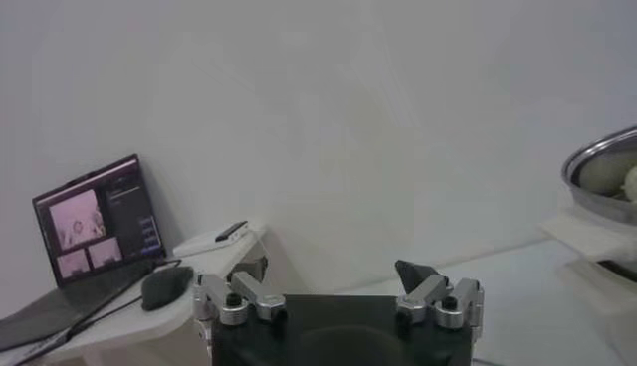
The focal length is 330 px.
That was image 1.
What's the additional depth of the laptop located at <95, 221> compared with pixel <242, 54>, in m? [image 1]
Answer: The laptop located at <95, 221> sits deeper in the scene than pixel <242, 54>, by 0.146 meters.
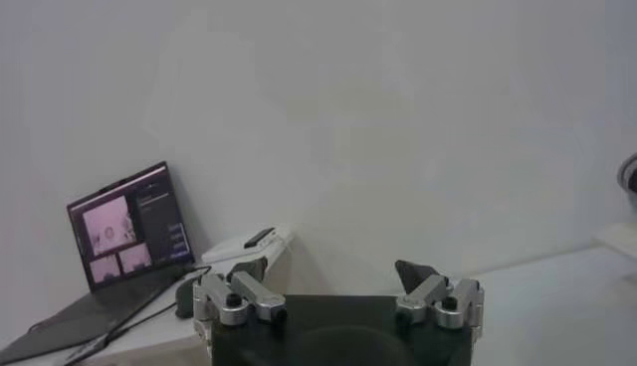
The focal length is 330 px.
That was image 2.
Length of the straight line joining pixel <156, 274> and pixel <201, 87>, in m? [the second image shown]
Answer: A string stretched from pixel <156, 274> to pixel <201, 87> would measure 0.450 meters.
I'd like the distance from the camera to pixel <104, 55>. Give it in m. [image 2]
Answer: Pixel <104, 55> appears at a camera distance of 0.770 meters.
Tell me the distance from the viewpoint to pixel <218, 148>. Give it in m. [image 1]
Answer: The camera is separated from pixel <218, 148> by 0.728 meters.
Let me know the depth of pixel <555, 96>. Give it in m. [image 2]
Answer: The depth of pixel <555, 96> is 0.559 meters.
